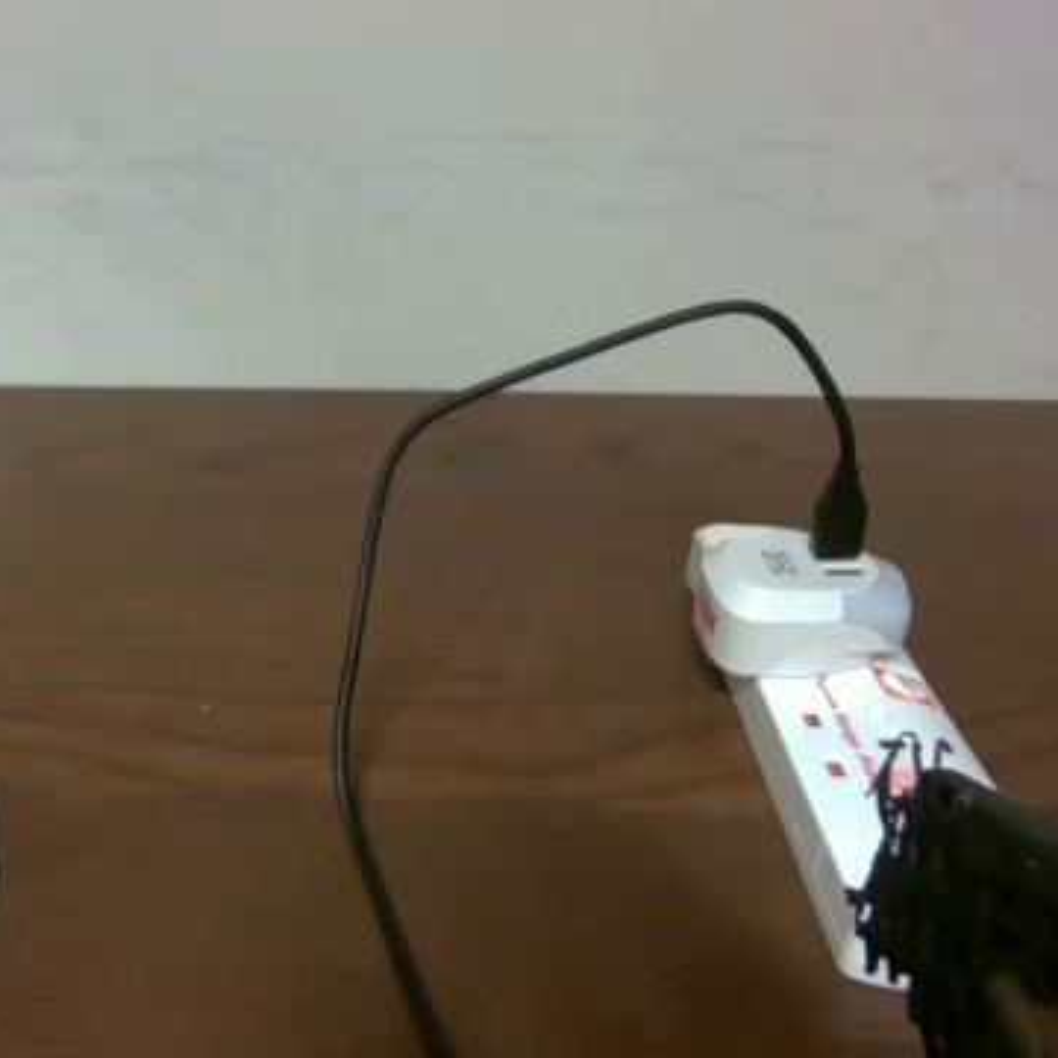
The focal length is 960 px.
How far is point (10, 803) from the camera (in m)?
0.321
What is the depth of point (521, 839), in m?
0.303
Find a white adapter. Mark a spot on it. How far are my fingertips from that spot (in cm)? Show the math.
Where the fingertips would meet: pixel (397, 874), depth: about 9.5 cm
White adapter: pixel (803, 618), depth: about 32.5 cm
Forward = object depth - fingertip depth = 32.5 - 9.5 = 23.0 cm
Right of the fingertips: about 13.8 cm
Down from the fingertips: about -0.3 cm
Distance = sqrt(forward^2 + right^2 + down^2) = sqrt(23.0^2 + 13.8^2 + (-0.3)^2) = 26.8 cm
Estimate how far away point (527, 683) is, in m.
0.367
